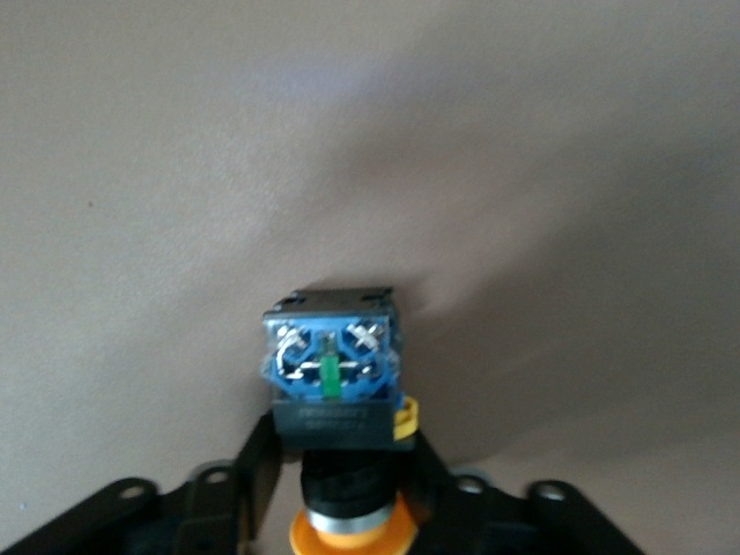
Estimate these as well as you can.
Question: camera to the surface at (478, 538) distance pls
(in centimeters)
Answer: 10 centimeters

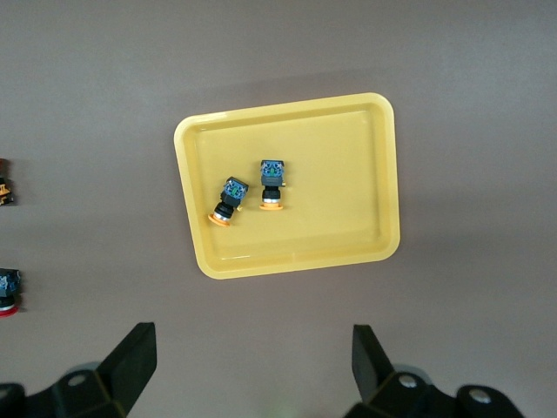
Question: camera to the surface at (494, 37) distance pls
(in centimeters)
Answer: 50 centimeters

